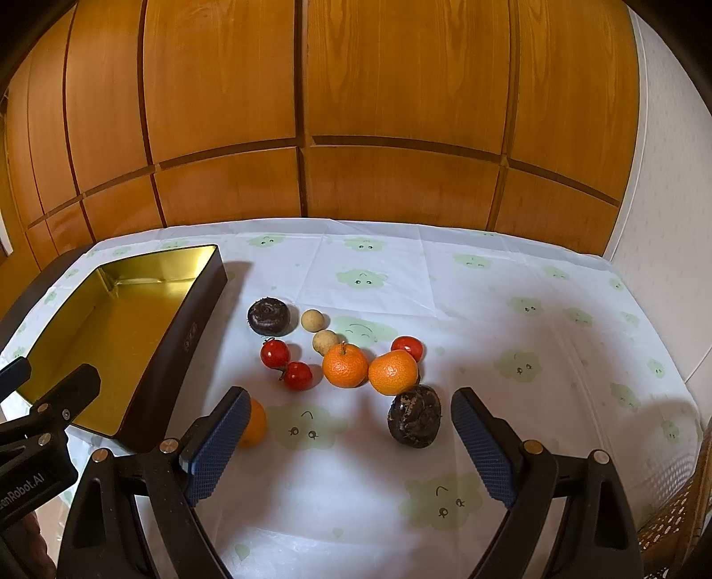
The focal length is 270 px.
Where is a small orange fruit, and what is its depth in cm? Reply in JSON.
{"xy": [345, 364], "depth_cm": 22.3}
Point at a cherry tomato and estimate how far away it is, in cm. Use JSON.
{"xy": [411, 344], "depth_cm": 25.6}
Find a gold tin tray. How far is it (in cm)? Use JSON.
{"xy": [134, 320], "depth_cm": 29.2}
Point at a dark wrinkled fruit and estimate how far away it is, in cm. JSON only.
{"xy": [414, 415], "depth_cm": 18.5}
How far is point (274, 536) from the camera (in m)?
0.137
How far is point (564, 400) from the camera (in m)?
0.217
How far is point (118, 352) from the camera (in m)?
0.249
